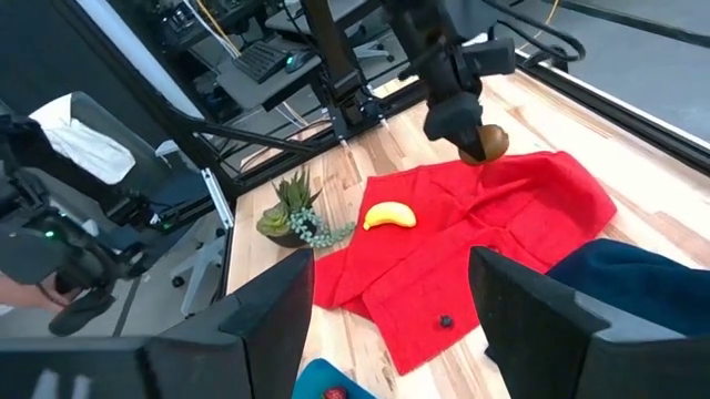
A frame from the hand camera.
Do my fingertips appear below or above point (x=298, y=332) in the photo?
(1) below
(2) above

2

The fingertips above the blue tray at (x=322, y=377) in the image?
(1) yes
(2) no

1

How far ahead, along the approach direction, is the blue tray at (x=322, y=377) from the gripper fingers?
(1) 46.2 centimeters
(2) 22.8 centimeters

2

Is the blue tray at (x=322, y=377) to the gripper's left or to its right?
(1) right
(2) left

2

